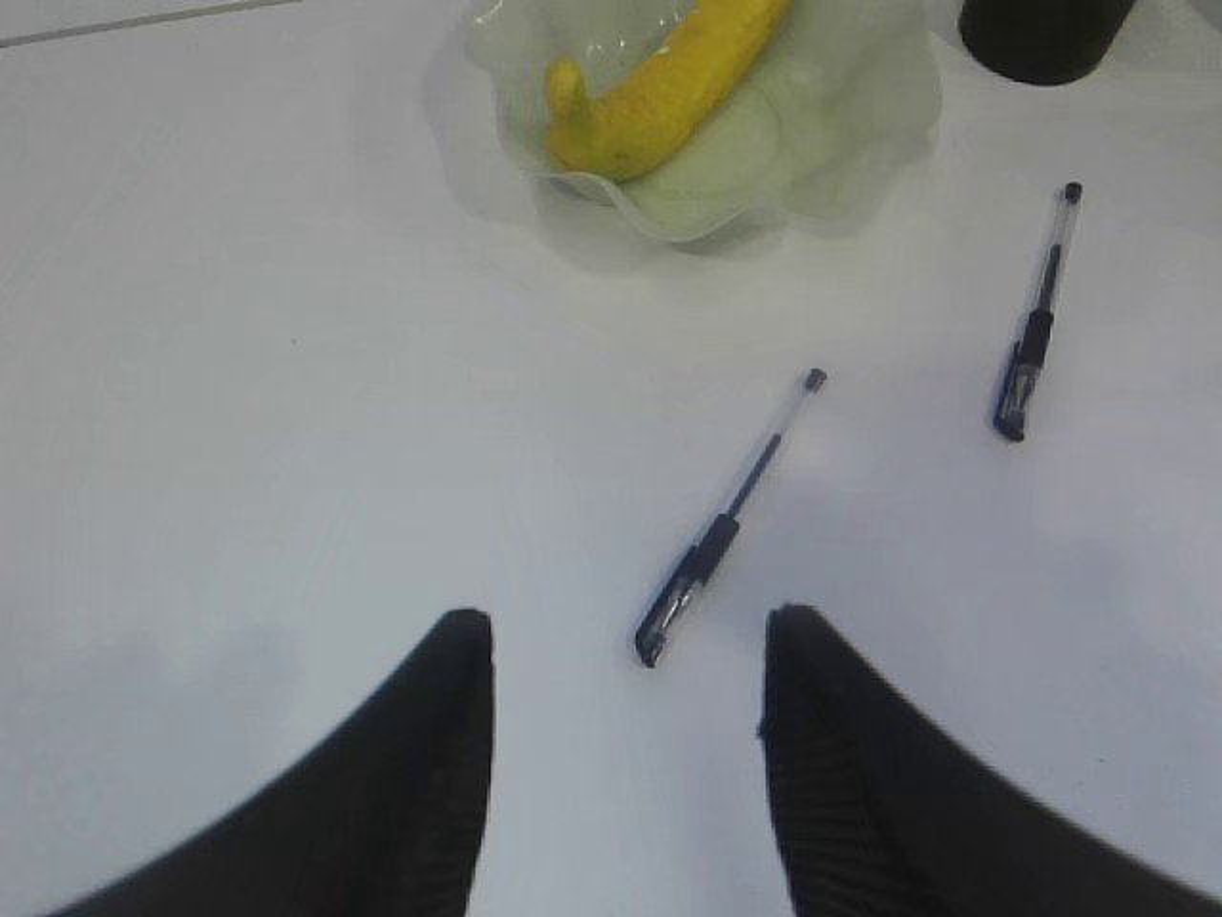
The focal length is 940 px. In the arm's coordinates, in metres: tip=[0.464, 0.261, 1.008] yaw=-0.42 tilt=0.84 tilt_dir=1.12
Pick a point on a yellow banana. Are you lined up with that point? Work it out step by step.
Yellow banana: at (617, 134)
Spot straight below the gripper: (594, 823)
Offset right in the picture ≈ 0.004 m
Offset up in the picture ≈ 0.279 m
Picture right, in the arm's axes = (cos(yaw), sin(yaw)) = (cos(-0.42), sin(-0.42)) = (0.913, -0.408)
Picture up, in the arm's axes = (-sin(yaw), cos(yaw)) = (0.408, 0.913)
Move = offset right × picture right + offset up × picture up = 0.004 × (0.913, -0.408) + 0.279 × (0.408, 0.913) = (0.117, 0.253) m
New position = tip + move = (0.464, 0.261) + (0.117, 0.253) = (0.581, 0.514) m
Distance to move = √(0.117² + 0.253²) = 0.279 m
Lined up (within 0.02 m)? 0.279 ≥ 0.02, so no
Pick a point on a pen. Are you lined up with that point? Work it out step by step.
Pen: at (1024, 367)
Spot straight below the gripper: (594, 823)
Offset right in the picture ≈ 0.182 m
Offset up in the picture ≈ 0.185 m
Picture right, in the arm's axes = (cos(yaw), sin(yaw)) = (cos(-0.42), sin(-0.42)) = (0.913, -0.408)
Picture up, in the arm's axes = (-sin(yaw), cos(yaw)) = (0.408, 0.913)
Move = offset right × picture right + offset up × picture up = 0.182 × (0.913, -0.408) + 0.185 × (0.408, 0.913) = (0.242, 0.095) m
New position = tip + move = (0.464, 0.261) + (0.242, 0.095) = (0.706, 0.356) m
Distance to move = √(0.242² + 0.095²) = 0.260 m
Lined up (within 0.02 m)? 0.260 ≥ 0.02, so no
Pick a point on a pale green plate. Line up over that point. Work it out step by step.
Pale green plate: at (837, 100)
Spot straight below the gripper: (594, 823)
Offset right in the picture ≈ 0.115 m
Offset up in the picture ≈ 0.337 m
Picture right, in the arm's axes = (cos(yaw), sin(yaw)) = (cos(-0.42), sin(-0.42)) = (0.913, -0.408)
Picture up, in the arm's axes = (-sin(yaw), cos(yaw)) = (0.408, 0.913)
Move = offset right × picture right + offset up × picture up = 0.115 × (0.913, -0.408) + 0.337 × (0.408, 0.913) = (0.242, 0.261) m
New position = tip + move = (0.464, 0.261) + (0.242, 0.261) = (0.706, 0.522) m
Distance to move = √(0.242² + 0.261²) = 0.356 m
Lined up to begin with (within 0.02 m)? 0.356 ≥ 0.02, so no
